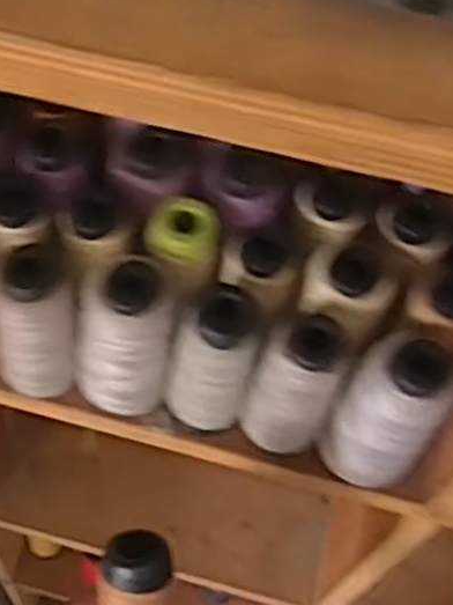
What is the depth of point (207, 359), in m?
0.437
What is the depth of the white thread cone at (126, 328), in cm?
46.7
